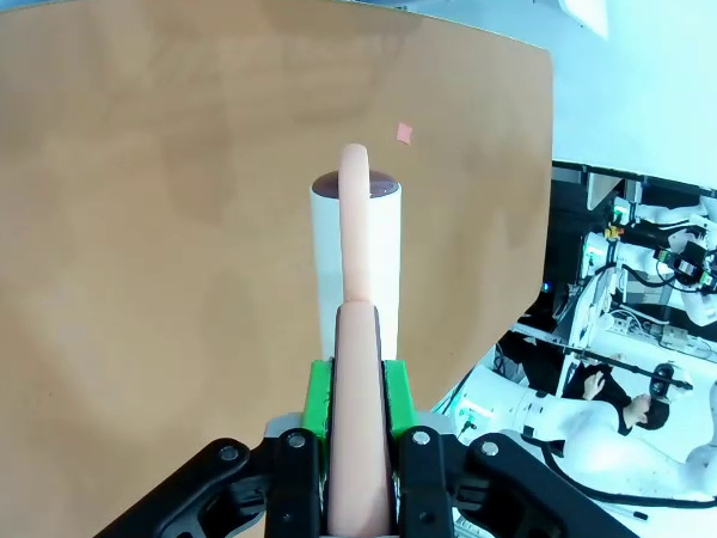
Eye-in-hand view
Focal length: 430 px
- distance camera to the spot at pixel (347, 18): 36.5 centimeters
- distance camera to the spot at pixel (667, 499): 65.6 centimeters
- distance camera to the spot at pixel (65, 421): 24.9 centimeters
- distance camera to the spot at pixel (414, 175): 50.1 centimeters
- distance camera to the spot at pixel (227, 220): 32.8 centimeters
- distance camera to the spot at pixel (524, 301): 93.1 centimeters
